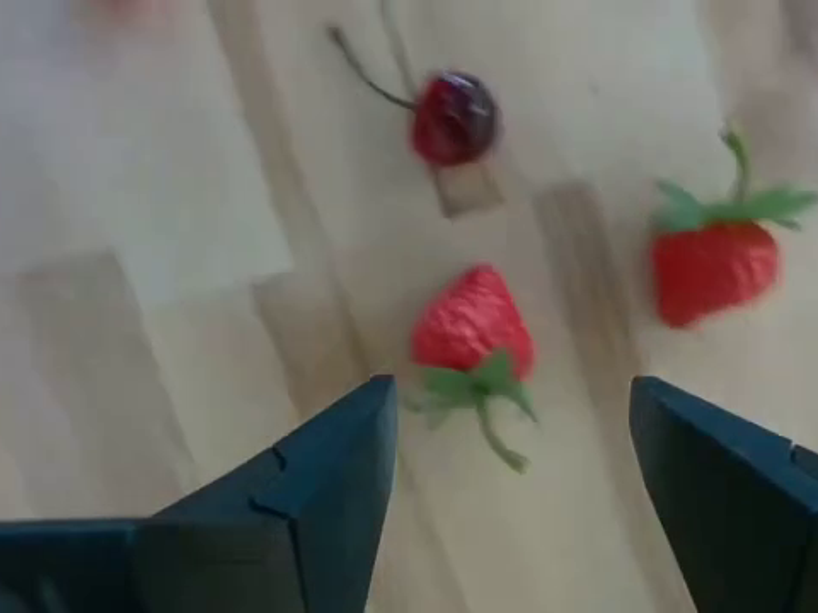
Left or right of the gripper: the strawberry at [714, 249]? Hmm, right.
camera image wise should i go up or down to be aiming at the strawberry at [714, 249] Up, as the camera sees it.
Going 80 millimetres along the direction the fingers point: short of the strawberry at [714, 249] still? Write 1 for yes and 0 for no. 0
